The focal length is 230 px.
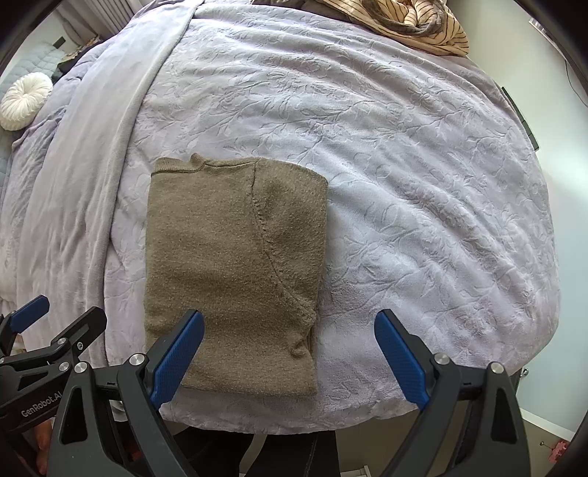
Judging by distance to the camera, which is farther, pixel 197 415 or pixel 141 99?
pixel 141 99

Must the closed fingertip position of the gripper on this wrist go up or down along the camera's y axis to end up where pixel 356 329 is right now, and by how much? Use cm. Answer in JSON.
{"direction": "down", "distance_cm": 4.8}

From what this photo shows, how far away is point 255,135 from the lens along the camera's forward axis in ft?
0.941

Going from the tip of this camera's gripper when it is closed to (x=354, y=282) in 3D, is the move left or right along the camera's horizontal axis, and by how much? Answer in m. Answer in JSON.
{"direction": "right", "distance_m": 0.070}

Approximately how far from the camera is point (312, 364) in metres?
0.205

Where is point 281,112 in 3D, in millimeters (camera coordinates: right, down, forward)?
(-12, -205, 287)

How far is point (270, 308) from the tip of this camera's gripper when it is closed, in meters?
0.091

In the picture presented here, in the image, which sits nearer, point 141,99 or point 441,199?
point 441,199

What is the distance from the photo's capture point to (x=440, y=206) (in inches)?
9.90

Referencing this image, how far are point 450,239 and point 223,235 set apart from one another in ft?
0.912

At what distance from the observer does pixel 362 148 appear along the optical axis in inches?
10.76

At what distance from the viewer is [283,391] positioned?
0.630 ft

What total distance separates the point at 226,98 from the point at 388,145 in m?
0.264

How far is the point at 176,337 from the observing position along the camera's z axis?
0.295ft

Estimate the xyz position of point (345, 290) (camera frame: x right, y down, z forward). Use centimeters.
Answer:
(6.1, 4.1, 24.0)

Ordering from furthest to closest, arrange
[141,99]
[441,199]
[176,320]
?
[141,99] → [441,199] → [176,320]

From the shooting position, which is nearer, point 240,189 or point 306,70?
point 240,189

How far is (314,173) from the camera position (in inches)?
9.49

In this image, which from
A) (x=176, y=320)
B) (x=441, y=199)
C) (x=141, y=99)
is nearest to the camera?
(x=176, y=320)

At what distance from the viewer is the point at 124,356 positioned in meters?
0.234

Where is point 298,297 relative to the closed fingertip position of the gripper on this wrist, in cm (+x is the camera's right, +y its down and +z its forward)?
(0.8, 0.6, 8.6)

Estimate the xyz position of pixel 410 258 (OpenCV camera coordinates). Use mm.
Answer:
(144, 8, 242)

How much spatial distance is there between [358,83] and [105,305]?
0.529 metres

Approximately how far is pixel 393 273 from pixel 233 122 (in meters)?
0.306

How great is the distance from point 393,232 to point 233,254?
18.4 cm

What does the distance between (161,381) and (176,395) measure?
0.226 metres

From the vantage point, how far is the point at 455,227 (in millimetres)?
241
